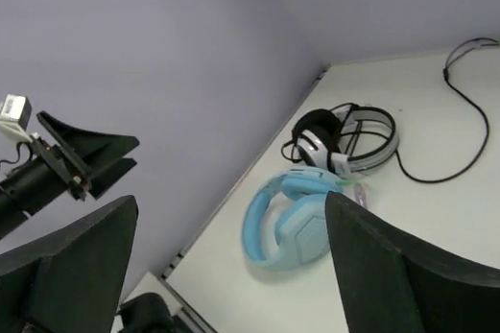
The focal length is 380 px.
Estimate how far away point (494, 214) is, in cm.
48.6
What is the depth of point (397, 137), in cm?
66.4
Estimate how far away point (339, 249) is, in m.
0.129
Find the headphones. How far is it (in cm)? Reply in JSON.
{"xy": [302, 240], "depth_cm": 56.7}
